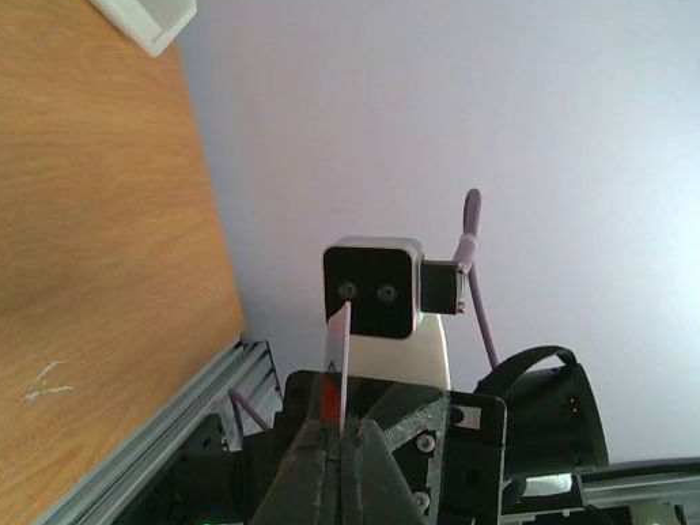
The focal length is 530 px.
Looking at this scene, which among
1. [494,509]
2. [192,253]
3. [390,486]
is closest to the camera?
[390,486]

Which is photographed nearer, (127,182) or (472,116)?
(127,182)

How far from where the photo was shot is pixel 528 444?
276mm

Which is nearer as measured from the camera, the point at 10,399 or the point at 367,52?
the point at 10,399

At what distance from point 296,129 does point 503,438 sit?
567mm

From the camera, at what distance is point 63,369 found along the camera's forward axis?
1.253 ft

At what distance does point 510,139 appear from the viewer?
2.220 feet

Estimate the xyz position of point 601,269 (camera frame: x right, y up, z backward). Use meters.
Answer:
(0.323, -0.010, -0.688)

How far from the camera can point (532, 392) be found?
28.6cm

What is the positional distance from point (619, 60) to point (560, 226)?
20.7cm

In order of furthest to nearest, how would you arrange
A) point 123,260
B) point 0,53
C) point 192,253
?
point 192,253 → point 123,260 → point 0,53

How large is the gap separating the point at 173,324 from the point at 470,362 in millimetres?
392

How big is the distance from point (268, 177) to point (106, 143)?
267 mm

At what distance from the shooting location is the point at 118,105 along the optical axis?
518mm

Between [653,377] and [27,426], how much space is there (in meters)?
0.713

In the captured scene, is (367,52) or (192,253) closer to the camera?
(192,253)

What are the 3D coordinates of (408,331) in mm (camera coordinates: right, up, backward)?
(25, -30, -231)

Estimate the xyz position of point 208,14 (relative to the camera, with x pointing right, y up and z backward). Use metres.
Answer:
(-0.188, 0.330, -0.700)

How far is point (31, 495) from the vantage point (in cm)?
33.6

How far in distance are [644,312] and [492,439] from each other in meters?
0.566

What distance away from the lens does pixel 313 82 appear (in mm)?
699

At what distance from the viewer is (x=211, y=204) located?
27.28 inches

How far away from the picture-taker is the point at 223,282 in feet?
2.256
